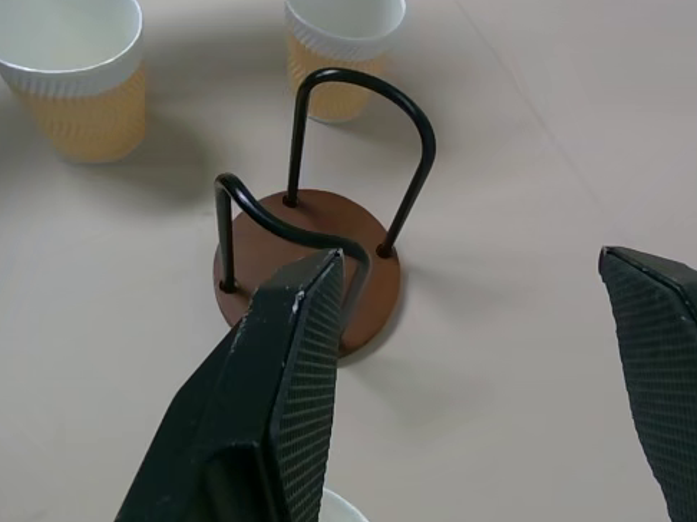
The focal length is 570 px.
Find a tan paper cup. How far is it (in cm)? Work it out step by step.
Pixel: (58, 32)
Endpoints: (19, 98), (140, 8)
Span in the image = √((140 - 19)² + (98 - 8)²) = 151 px
Actual span ≈ 7.4 cm
Distance = focal length × actual span / span in the image = 570 × 7.4 / 151 = 27.9 cm
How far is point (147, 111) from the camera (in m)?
0.35
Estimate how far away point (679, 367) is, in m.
0.07
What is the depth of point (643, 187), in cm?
42.9
